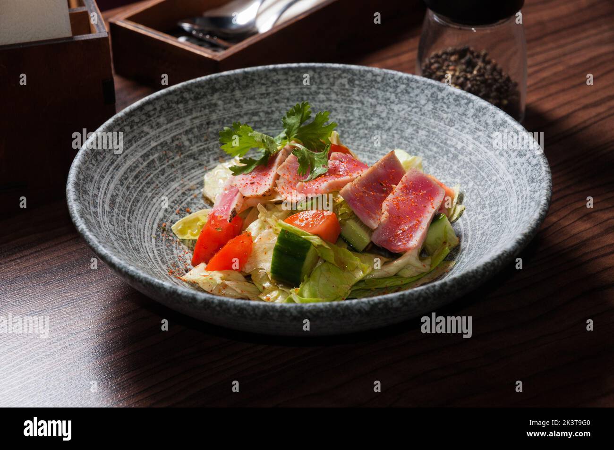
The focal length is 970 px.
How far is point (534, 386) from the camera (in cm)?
44.3
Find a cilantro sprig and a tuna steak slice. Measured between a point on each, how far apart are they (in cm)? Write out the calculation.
Cilantro sprig: at (291, 134), depth ≈ 52.8 cm
Tuna steak slice: at (408, 213), depth ≈ 48.7 cm
Difference in the image plane ≈ 7.4 cm
Depth difference = 52.8 - 48.7 = 4.1 cm
Straight-line distance = √(difference in the image plane² + depth difference²) = √(7.4² + 4.1²) = 8.5 cm
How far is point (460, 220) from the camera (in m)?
0.513
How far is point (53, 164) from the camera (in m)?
0.545
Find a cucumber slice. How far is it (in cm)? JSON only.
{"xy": [292, 258], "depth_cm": 46.7}
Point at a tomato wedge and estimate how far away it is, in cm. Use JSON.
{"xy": [317, 223], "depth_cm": 47.4}
